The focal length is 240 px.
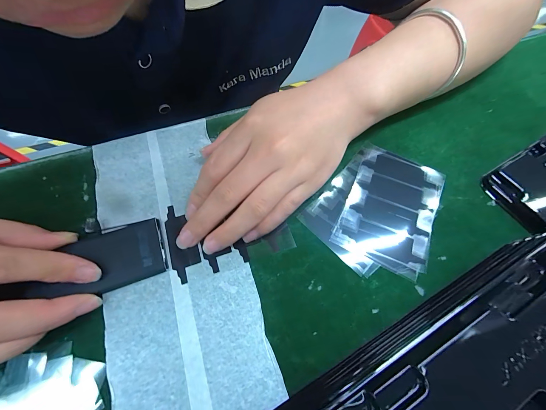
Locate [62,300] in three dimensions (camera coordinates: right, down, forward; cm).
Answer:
(-11.6, 5.3, 13.2)

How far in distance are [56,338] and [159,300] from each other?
0.06 metres

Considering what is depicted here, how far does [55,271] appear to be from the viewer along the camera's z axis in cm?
13.3

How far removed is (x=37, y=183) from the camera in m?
0.18

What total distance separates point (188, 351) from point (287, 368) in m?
0.06

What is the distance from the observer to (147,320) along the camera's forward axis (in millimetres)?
144

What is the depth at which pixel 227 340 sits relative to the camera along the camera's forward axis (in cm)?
14.0

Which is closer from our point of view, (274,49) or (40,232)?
(40,232)

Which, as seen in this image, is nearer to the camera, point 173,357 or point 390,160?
point 173,357

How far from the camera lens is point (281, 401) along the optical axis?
0.13 m

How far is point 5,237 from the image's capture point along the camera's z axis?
138 mm

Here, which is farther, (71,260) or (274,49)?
(274,49)

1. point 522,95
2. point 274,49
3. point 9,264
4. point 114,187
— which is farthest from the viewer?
point 522,95

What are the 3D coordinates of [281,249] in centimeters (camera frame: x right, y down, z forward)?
(0.6, 3.1, 16.3)

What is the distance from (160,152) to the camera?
196mm

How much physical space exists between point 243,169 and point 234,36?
124mm

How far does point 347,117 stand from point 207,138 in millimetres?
114

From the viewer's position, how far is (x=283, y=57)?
0.22m

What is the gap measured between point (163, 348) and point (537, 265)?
0.20m

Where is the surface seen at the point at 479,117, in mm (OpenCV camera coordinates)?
(193, -82, 223)

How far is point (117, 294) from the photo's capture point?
0.491ft

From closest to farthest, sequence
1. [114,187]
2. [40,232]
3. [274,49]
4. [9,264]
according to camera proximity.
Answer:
1. [9,264]
2. [40,232]
3. [114,187]
4. [274,49]

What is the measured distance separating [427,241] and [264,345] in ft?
0.42
